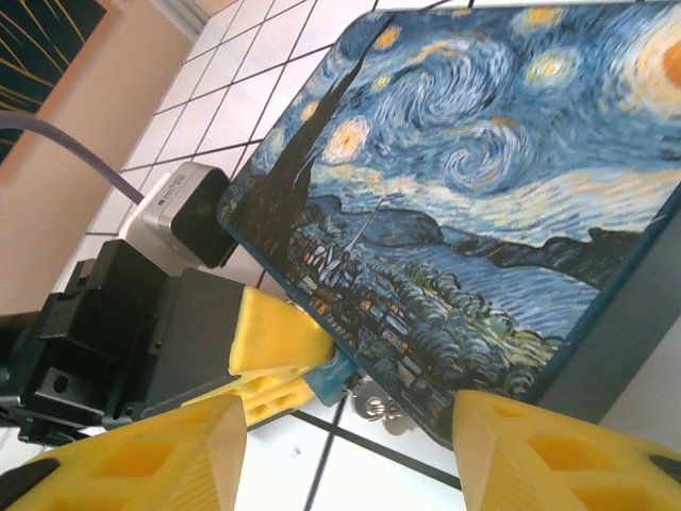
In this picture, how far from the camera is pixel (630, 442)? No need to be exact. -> 7 centimeters from the camera.
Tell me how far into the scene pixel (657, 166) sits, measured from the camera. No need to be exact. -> 9 centimeters or so.
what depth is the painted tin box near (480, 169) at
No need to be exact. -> About 12 centimeters from the camera.
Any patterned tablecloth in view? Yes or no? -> no
